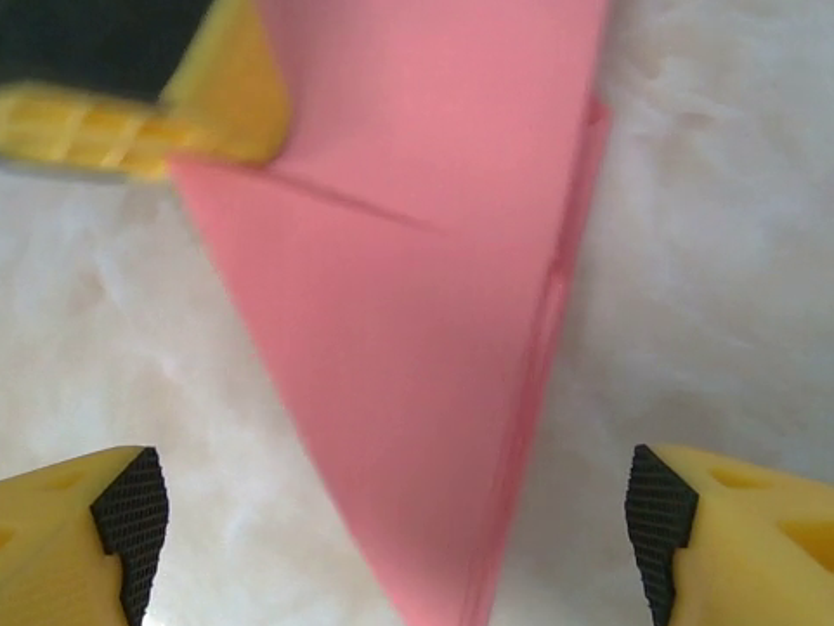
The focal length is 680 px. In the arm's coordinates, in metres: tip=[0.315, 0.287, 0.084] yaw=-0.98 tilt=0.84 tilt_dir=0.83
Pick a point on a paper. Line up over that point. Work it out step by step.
Paper: pixel (396, 262)
Going straight down, the gripper lands at: (467, 478)
Error right in the picture ≈ -0.014 m
Error up in the picture ≈ 0.048 m
Picture right, in the arm's axes = (cos(yaw), sin(yaw)) = (cos(-0.98), sin(-0.98)) = (0.557, -0.830)
Picture up, in the arm's axes = (-sin(yaw), cos(yaw)) = (0.830, 0.557)
Move = error right × picture right + error up × picture up = -0.014 × (0.557, -0.830) + 0.048 × (0.830, 0.557) = (0.032, 0.038) m
New position = tip + move = (0.315, 0.287) + (0.032, 0.038) = (0.347, 0.325) m
Distance to move = √(0.032² + 0.038²) = 0.050 m
Already lined up (within 0.02 m)? 0.050 ≥ 0.02, so no
